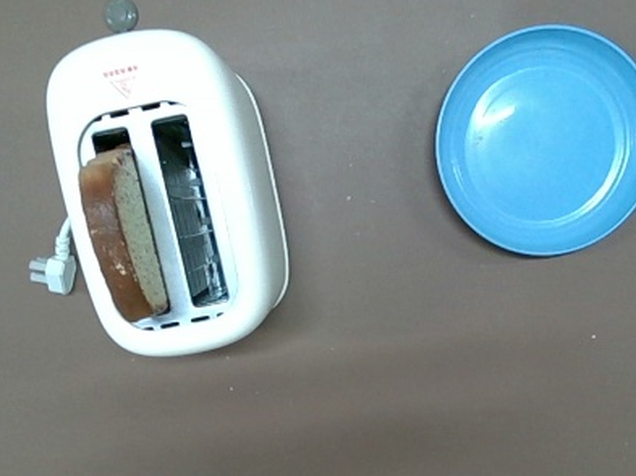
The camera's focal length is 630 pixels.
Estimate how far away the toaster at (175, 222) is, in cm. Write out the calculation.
True size ≈ 21.9 cm
Edge pixels: (133, 30), (204, 350)
Size in pixels = √((204 − 133)² + (350 − 30)²) = 328 px
Depth = focal length × true size / size in pixels = 630 × 21.9 / 328 = 42.1 cm
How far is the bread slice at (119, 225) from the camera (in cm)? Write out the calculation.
True size ≈ 10.3 cm
Edge pixels: (102, 154), (142, 319)
Size in pixels = √((142 − 102)² + (319 − 154)²) = 170 px
Depth = focal length × true size / size in pixels = 630 × 10.3 / 170 = 38.2 cm
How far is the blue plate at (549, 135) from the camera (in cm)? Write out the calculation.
True size ≈ 19.6 cm
Edge pixels: (466, 221), (628, 59)
Size in pixels = √((628 − 466)² + (221 − 59)²) = 229 px
Depth = focal length × true size / size in pixels = 630 × 19.6 / 229 = 53.9 cm
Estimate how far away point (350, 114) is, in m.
0.57
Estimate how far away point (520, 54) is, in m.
0.55
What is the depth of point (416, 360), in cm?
60.6
